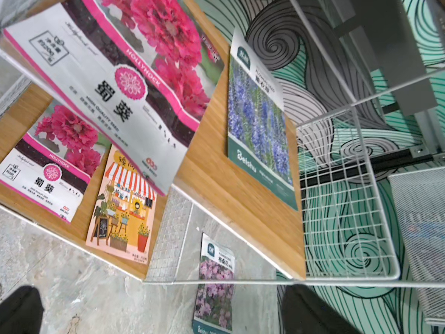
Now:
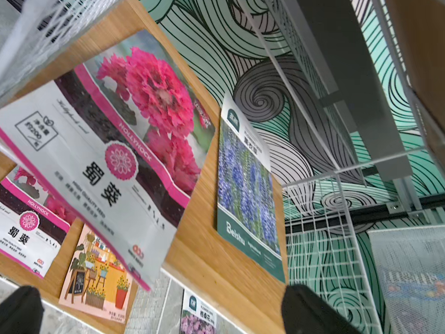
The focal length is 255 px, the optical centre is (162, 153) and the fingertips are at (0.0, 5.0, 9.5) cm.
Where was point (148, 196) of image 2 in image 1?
[159, 117]
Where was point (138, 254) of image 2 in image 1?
[151, 166]
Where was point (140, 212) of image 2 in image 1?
[151, 129]
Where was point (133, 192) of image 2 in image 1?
[144, 112]
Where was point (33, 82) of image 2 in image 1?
[41, 5]
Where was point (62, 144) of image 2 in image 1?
[73, 62]
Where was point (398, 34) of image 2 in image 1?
out of view
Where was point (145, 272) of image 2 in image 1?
[159, 181]
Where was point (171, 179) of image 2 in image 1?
[180, 104]
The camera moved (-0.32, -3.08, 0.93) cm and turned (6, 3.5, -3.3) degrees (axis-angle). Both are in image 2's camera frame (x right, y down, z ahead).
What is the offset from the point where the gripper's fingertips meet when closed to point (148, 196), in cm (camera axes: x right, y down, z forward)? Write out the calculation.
Same point in image 1: (159, 117)
Lens distortion: small, but non-square pixels can throw off triangulation
Depth: about 16.1 cm
Right of the camera = (x - centre x) * depth / focal length = (148 - 162) * 16.1 / 255 = -0.9 cm
Down from the camera = (y - centre y) * depth / focal length = (196 - 153) * 16.1 / 255 = 2.7 cm
Offset = (right, down, depth) - fingertips = (-0.9, 2.7, 16.1) - (0.0, 5.0, 9.5) = (-0.9, -2.3, 6.6) cm
Between the fingers? no
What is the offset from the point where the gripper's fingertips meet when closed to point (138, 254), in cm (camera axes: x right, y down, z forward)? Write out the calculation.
Same point in image 1: (151, 166)
Lens distortion: small, but non-square pixels can throw off triangulation
Depth: about 14.3 cm
Right of the camera: about -1.3 cm
Down from the camera: about 5.3 cm
Offset = (right, down, depth) - fingertips = (-1.3, 5.3, 14.3) - (0.0, 5.0, 9.5) = (-1.3, 0.3, 4.8) cm
Between the fingers? no
